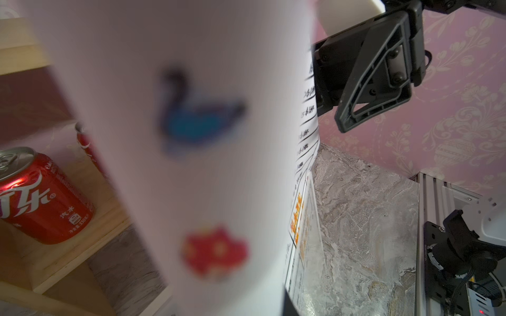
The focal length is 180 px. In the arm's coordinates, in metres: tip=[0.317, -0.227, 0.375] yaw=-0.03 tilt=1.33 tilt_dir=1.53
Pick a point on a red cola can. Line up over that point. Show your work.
Red cola can: at (44, 206)
Going straight down, the gripper lands: below the image
Offset right in the image ≈ -0.233 m
Offset up in the image ≈ 0.078 m
Image right, in the arm's axes = (cos(yaw), sin(yaw)) = (cos(-0.03), sin(-0.03)) = (1.000, -0.030)
Image up, in the arm's axes = (-sin(yaw), cos(yaw)) = (0.030, 1.000)
Move = offset right × image right + offset up × image up = -0.233 × (1.000, -0.030) + 0.078 × (0.030, 1.000) = (-0.231, 0.085) m
New position = tip + move = (0.317, -0.227) + (-0.231, 0.085) = (0.086, -0.142) m
Distance to move = √((-0.231)² + 0.085²) = 0.246 m
Lined up to begin with (within 0.02 m)? 0.246 ≥ 0.02, so no
